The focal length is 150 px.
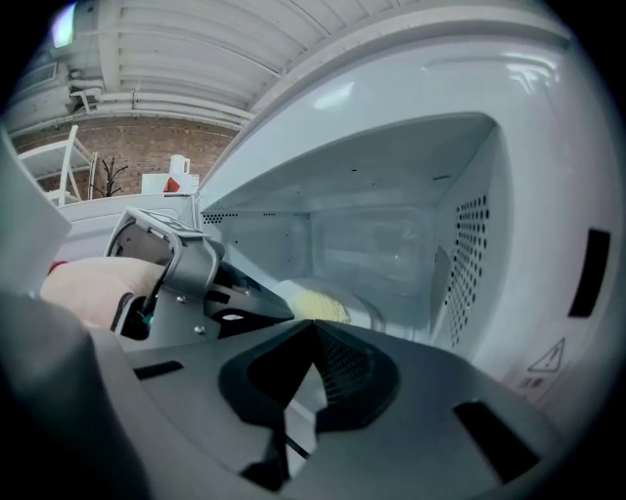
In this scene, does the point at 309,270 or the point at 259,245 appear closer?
the point at 259,245

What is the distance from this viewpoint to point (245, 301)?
0.12 metres

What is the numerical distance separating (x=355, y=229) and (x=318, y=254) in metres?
0.11

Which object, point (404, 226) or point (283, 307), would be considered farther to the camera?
point (404, 226)

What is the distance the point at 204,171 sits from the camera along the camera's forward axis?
1.57 m

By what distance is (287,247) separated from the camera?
325mm

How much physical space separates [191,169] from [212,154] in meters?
0.37

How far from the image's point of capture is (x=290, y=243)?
0.33m

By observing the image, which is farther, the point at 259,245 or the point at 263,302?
the point at 259,245

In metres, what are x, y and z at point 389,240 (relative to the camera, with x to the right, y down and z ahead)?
(0.153, -0.009, 0.267)

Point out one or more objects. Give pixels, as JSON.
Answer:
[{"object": "small warning triangle", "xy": [550, 357]}]

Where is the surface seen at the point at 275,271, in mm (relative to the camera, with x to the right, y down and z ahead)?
(-78, 57, 308)

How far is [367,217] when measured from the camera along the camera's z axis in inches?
11.34

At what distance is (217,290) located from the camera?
4.13 inches

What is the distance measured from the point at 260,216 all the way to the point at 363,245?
217 mm

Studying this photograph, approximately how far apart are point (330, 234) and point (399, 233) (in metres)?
0.15

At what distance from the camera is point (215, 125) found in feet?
4.98

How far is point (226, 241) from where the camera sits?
226 mm
